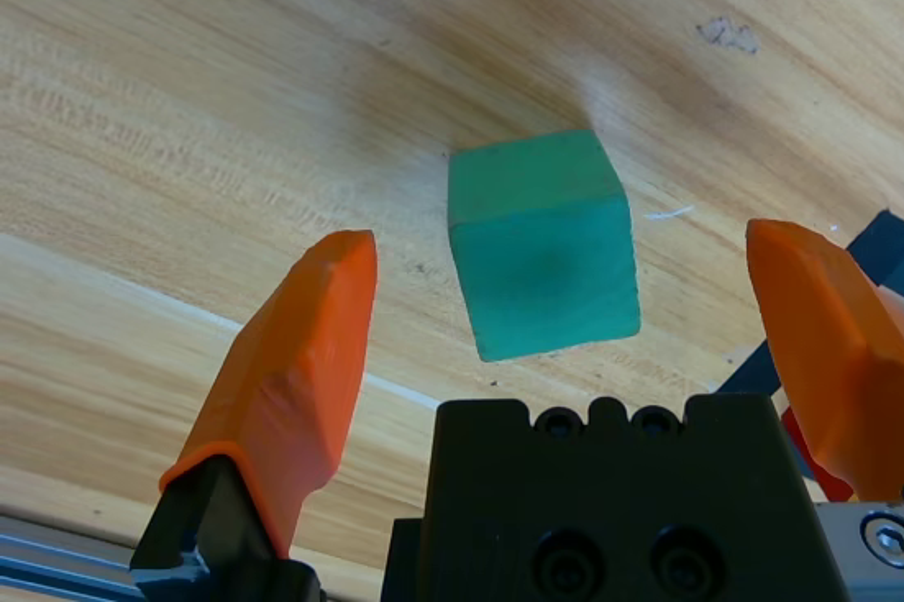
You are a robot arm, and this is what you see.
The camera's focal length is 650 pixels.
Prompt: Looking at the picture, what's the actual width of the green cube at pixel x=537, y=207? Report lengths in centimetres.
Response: approx. 4.0 cm

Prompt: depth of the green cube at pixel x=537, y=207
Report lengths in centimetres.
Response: approx. 14.2 cm

